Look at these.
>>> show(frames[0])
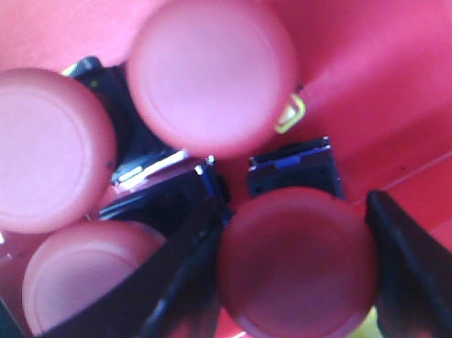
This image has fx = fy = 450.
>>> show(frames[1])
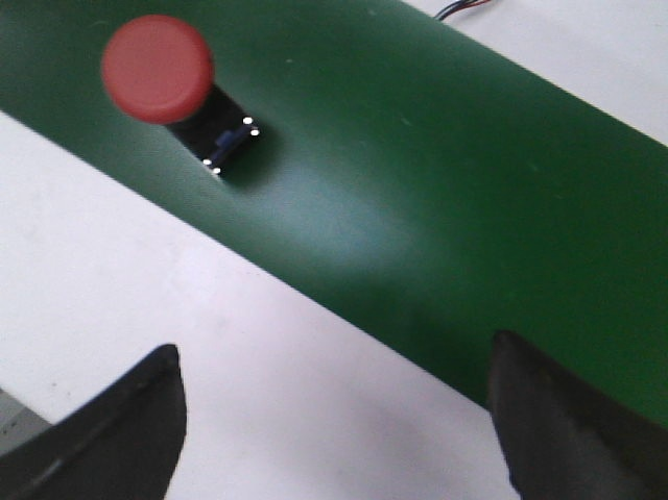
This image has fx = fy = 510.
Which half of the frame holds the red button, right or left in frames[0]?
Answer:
right
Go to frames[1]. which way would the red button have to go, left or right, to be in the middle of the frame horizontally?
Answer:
right
